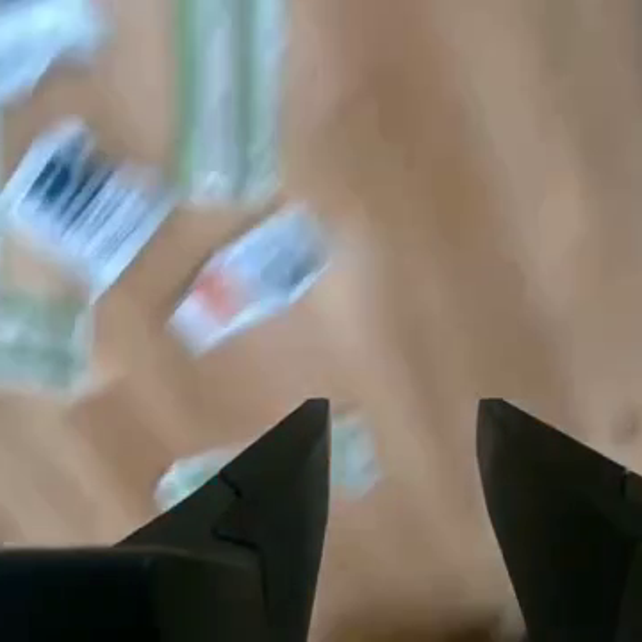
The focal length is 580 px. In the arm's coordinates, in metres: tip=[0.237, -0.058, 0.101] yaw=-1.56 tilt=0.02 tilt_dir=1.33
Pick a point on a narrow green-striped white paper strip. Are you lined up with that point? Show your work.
Narrow green-striped white paper strip: pixel (8, 345)
Where the gripper would land: (392, 265)
Error right in the picture ≈ -0.148 m
Error up in the picture ≈ -0.031 m
Picture right, in the arm's axes = (cos(yaw), sin(yaw)) = (cos(-1.56), sin(-1.56)) = (0.011, -1.000)
Picture up, in the arm's axes = (-sin(yaw), cos(yaw)) = (1.000, 0.011)
Move = error right × picture right + error up × picture up = -0.148 × (0.011, -1.000) + (-0.031) × (1.000, 0.011) = (-0.033, 0.148) m
Goal = tip + move = (0.237, -0.058) + (-0.033, 0.148) = (0.204, 0.090) m
Distance to move = √((-0.033)² + 0.148²) = 0.152 m
Lined up (within 0.02 m)? 0.152 ≥ 0.02, so no
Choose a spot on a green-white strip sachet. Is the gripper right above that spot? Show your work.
Green-white strip sachet: pixel (232, 29)
Where the gripper would land: (392, 265)
Error right in the picture ≈ -0.053 m
Error up in the picture ≈ 0.079 m
Picture right, in the arm's axes = (cos(yaw), sin(yaw)) = (cos(-1.56), sin(-1.56)) = (0.011, -1.000)
Picture up, in the arm's axes = (-sin(yaw), cos(yaw)) = (1.000, 0.011)
Move = error right × picture right + error up × picture up = -0.053 × (0.011, -1.000) + 0.079 × (1.000, 0.011) = (0.078, 0.054) m
Goal = tip + move = (0.237, -0.058) + (0.078, 0.054) = (0.315, -0.004) m
Distance to move = √(0.078² + 0.054²) = 0.095 m
Lined up (within 0.02 m)? 0.095 ≥ 0.02, so no
